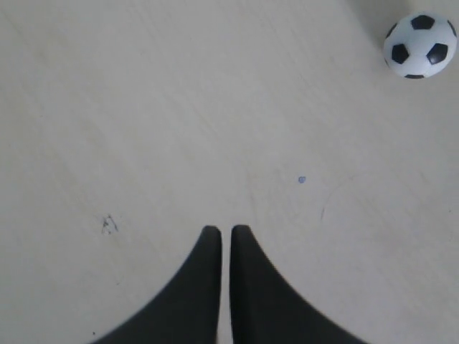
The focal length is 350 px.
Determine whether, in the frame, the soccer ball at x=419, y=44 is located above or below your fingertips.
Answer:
above
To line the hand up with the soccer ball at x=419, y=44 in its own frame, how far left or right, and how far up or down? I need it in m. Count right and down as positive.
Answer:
(+0.099, -0.062)
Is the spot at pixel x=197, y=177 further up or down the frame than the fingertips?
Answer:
up
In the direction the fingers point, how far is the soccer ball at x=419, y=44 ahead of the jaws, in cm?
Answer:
8.8
